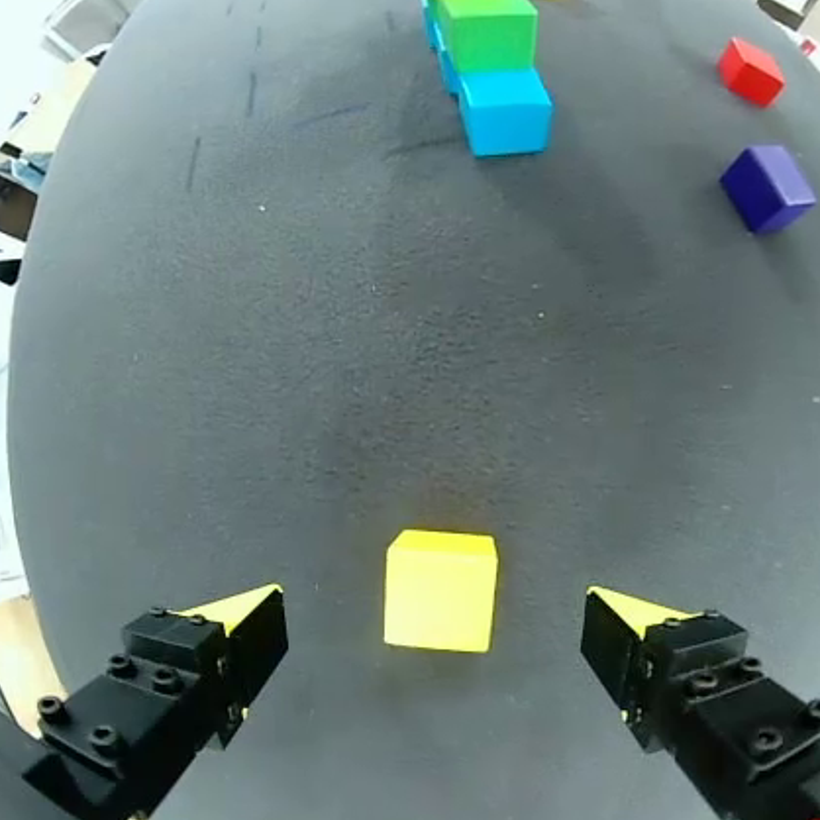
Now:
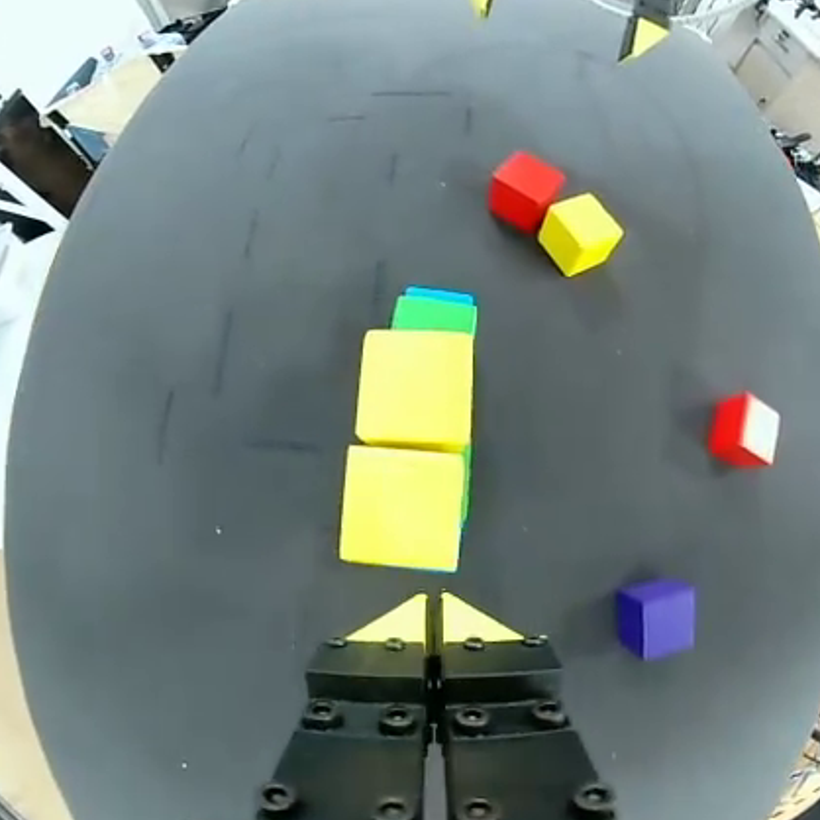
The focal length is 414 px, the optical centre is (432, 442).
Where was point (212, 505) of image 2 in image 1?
[257, 189]
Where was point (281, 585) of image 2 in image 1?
[352, 223]
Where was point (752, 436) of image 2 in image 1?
[752, 57]
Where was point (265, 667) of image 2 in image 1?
[344, 341]
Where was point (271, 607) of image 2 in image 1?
[343, 252]
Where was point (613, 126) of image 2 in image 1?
out of view
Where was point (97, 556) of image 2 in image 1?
[111, 335]
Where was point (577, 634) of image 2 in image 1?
[708, 217]
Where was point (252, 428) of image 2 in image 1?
[294, 119]
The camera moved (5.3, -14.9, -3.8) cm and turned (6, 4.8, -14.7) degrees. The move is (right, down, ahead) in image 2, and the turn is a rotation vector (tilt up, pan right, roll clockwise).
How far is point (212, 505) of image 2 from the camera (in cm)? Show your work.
Match in image 1: (257, 189)
Lens distortion: too large to triangulate
Depth ~ 19.2 cm
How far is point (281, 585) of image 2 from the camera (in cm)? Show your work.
Match in image 1: (352, 223)
Lens distortion: too large to triangulate
Depth ~ 18.8 cm
